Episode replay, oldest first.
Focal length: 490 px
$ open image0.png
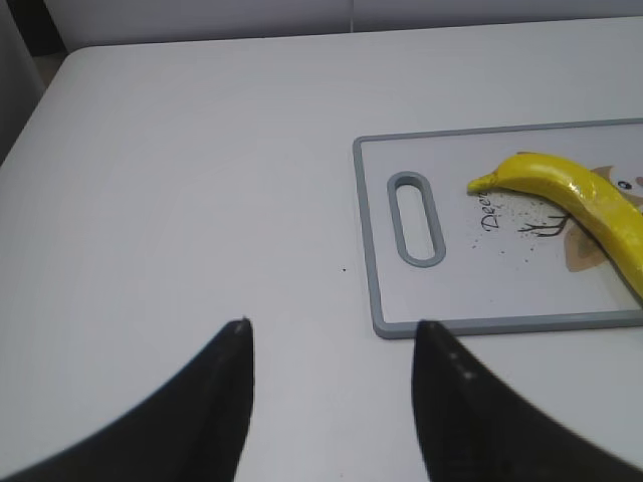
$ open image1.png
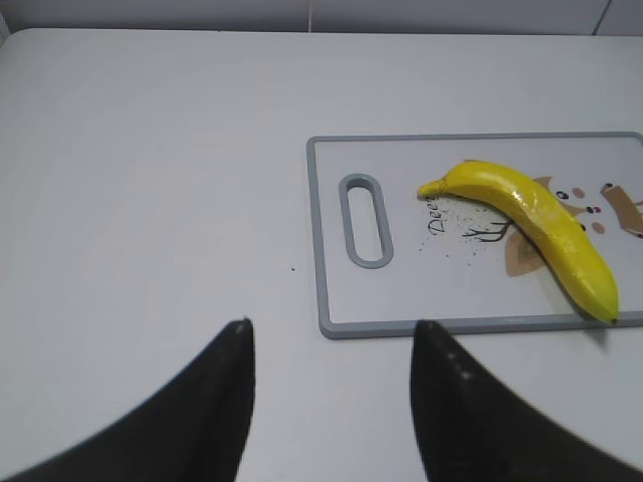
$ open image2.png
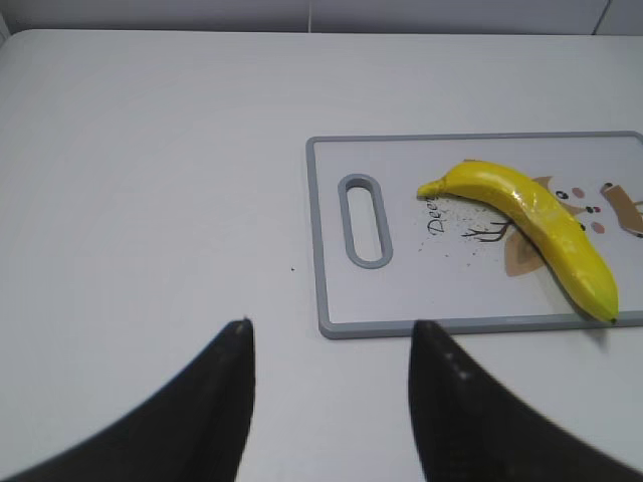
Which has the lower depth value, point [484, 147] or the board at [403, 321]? the board at [403, 321]
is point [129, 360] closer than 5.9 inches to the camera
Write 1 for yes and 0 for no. 0
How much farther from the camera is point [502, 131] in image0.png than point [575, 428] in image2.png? 16.9 inches
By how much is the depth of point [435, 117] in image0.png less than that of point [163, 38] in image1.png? 4.0 inches
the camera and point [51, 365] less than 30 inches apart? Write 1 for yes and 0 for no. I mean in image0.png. 1
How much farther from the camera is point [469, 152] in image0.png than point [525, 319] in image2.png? 4.2 inches
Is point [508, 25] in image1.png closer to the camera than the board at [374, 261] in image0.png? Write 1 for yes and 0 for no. 0
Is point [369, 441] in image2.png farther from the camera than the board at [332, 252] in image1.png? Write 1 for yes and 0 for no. 0
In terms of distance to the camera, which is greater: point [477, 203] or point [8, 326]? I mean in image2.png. point [477, 203]
